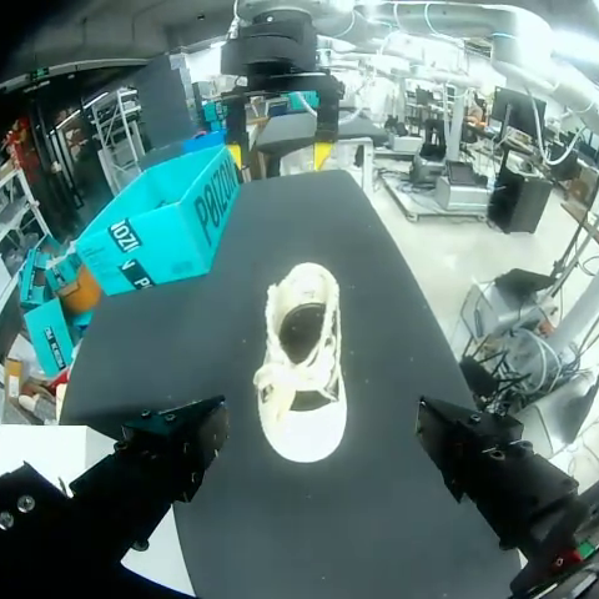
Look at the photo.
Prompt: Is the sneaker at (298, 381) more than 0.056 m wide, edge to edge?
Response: yes

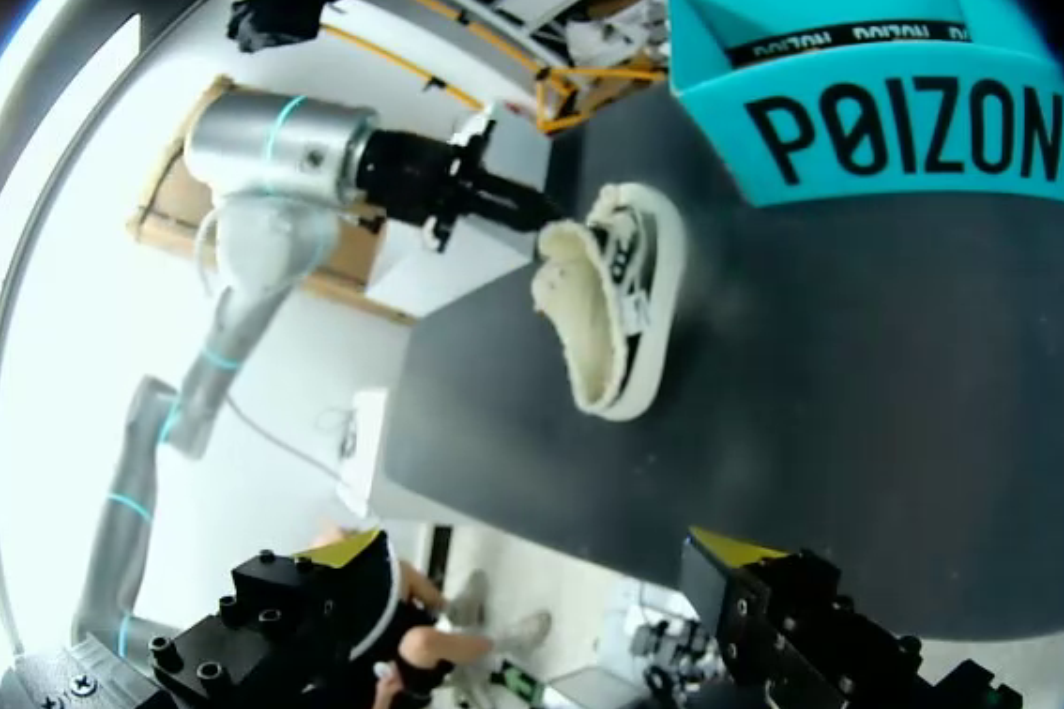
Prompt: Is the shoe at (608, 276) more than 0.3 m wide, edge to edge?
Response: no

